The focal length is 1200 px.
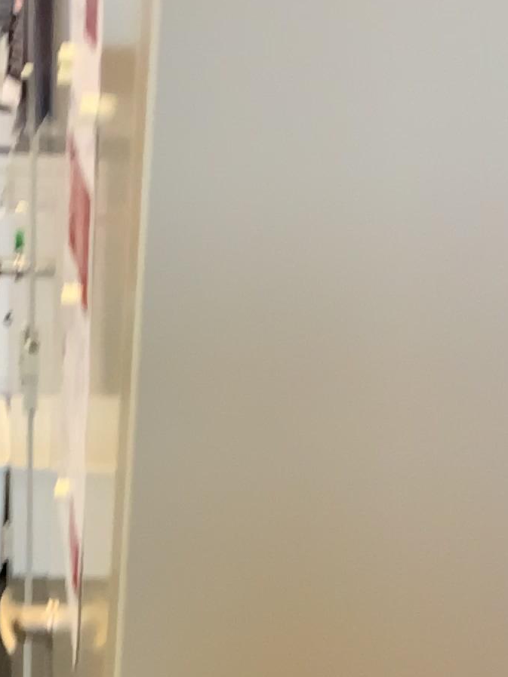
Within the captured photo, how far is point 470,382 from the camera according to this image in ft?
1.41

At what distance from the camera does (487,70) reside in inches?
15.4

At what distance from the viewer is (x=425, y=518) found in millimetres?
443

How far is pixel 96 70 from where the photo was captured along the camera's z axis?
1.69 feet

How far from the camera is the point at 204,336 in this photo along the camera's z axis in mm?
409

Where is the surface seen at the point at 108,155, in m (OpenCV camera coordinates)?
(-0.06, -0.08, 0.53)

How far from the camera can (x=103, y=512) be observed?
0.51m

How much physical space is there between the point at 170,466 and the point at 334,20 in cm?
16

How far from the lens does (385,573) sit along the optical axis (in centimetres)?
45

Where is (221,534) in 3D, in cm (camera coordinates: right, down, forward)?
(-1, 7, 43)

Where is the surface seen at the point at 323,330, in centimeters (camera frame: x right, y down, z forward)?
(2, 0, 41)

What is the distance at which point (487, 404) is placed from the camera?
432 mm

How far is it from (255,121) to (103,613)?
0.81 ft

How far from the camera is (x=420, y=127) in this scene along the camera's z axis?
397 millimetres
